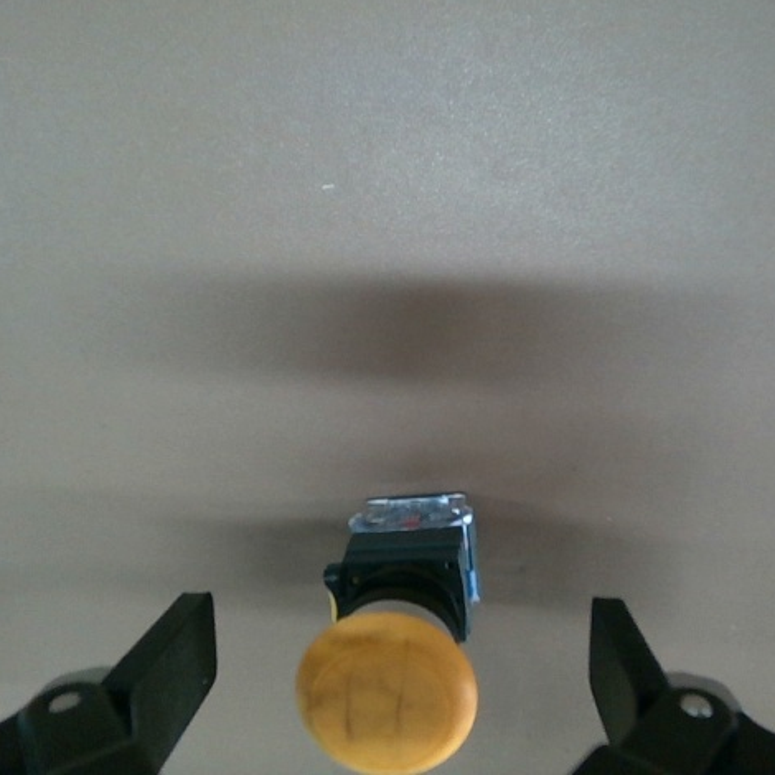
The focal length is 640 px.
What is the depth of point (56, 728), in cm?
9.7
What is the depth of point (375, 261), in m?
0.19
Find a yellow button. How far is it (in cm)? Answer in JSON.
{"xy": [386, 685], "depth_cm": 13.0}
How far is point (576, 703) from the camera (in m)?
0.22
